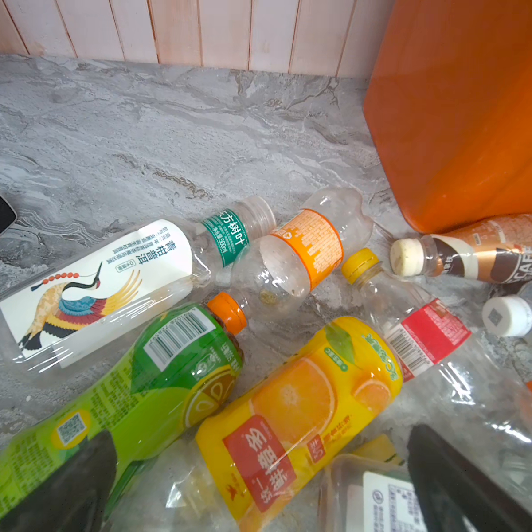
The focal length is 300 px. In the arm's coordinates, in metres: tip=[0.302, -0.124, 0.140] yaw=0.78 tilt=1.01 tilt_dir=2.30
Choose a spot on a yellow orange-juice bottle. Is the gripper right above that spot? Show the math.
Yellow orange-juice bottle: pixel (221, 483)
Where the gripper would land: (249, 456)
Error right in the picture ≈ -0.013 m
Error up in the picture ≈ -0.011 m
Picture right, in the arm's axes = (cos(yaw), sin(yaw)) = (cos(0.78), sin(0.78)) = (0.711, 0.703)
Picture up, in the arm's axes = (-sin(yaw), cos(yaw)) = (-0.703, 0.711)
Move = error right * picture right + error up * picture up = -0.013 * (0.711, 0.703) + (-0.011) * (-0.703, 0.711) = (-0.002, -0.017) m
New position = tip + move = (0.302, -0.124) + (-0.002, -0.017) = (0.300, -0.141) m
Distance to move = sqrt((-0.002)^2 + (-0.017)^2) = 0.017 m
Lined up (within 0.02 m)? 0.017 < 0.02, so yes
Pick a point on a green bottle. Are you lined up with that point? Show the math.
Green bottle: pixel (82, 453)
Where the gripper would land: (249, 456)
Error right in the picture ≈ -0.049 m
Error up in the picture ≈ -0.001 m
Picture right, in the arm's axes = (cos(yaw), sin(yaw)) = (cos(0.78), sin(0.78)) = (0.711, 0.703)
Picture up, in the arm's axes = (-sin(yaw), cos(yaw)) = (-0.703, 0.711)
Move = error right * picture right + error up * picture up = -0.049 * (0.711, 0.703) + (-0.001) * (-0.703, 0.711) = (-0.034, -0.035) m
New position = tip + move = (0.302, -0.124) + (-0.034, -0.035) = (0.268, -0.159) m
Distance to move = sqrt((-0.034)^2 + (-0.035)^2) = 0.049 m
Lined up (within 0.02 m)? 0.049 >= 0.02, so no
